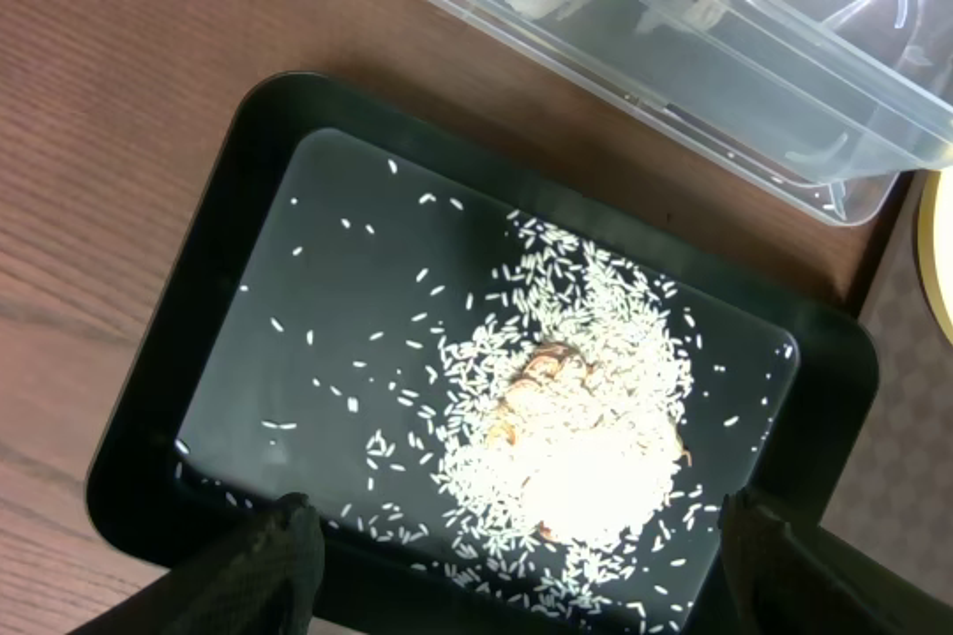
how far is the black tray at x=309, y=131 off the gripper centerline, left or right?
85 millimeters to the left
Forward distance along the tool axis, fingertips to the black tray at x=309, y=131?
175 millimeters
Vertically, in the gripper's view, how far is the black tray at x=309, y=131 from the jaws' center line?
38 millimeters up
